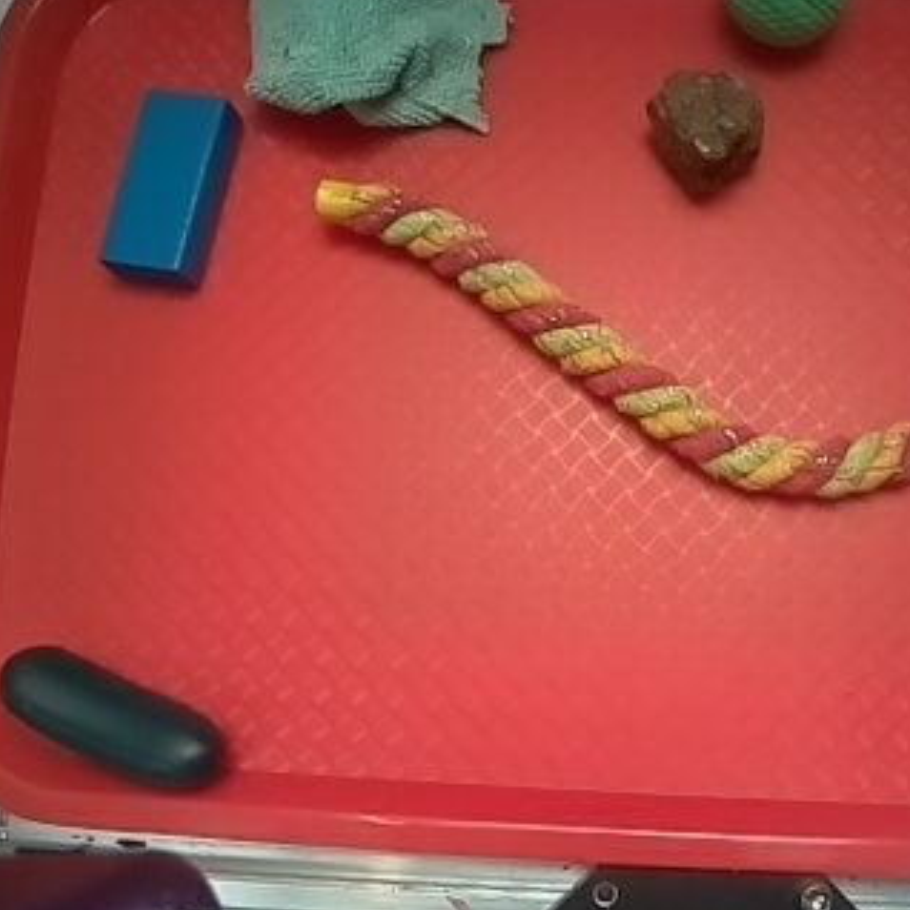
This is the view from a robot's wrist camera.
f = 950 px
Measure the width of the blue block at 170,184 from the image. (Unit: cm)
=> about 3.7 cm
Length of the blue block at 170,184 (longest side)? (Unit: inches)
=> about 2.8 in
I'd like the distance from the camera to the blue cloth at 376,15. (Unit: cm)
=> about 32.7 cm
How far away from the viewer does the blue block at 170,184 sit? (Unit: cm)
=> about 32.5 cm
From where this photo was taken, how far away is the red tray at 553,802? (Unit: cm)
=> about 31.1 cm
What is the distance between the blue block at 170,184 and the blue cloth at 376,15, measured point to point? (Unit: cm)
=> about 9.4 cm
